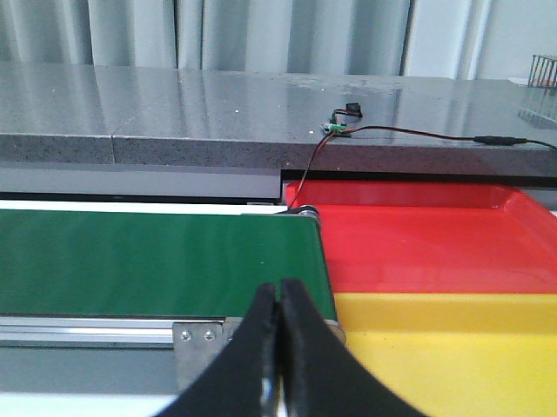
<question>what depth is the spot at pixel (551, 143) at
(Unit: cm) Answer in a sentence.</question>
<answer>From where the picture was taken, the spot at pixel (551, 143) is about 59.7cm away.</answer>
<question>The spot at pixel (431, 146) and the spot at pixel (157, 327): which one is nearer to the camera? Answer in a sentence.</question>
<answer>Weighing the spot at pixel (431, 146) against the spot at pixel (157, 327) for camera distance, the nearer is the spot at pixel (157, 327).</answer>
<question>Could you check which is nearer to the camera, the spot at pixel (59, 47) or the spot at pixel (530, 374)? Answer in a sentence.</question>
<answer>For the spot at pixel (59, 47) versus the spot at pixel (530, 374), closer to the camera is the spot at pixel (530, 374).</answer>
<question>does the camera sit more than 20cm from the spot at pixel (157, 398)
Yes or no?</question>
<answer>yes</answer>
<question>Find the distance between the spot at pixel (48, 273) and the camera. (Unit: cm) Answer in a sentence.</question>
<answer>From the viewpoint of this photo, the spot at pixel (48, 273) is 32.7cm away.</answer>
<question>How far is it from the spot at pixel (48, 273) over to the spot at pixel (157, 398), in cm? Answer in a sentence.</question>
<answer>Measured point to point, the spot at pixel (48, 273) and the spot at pixel (157, 398) are 12.5cm apart.</answer>
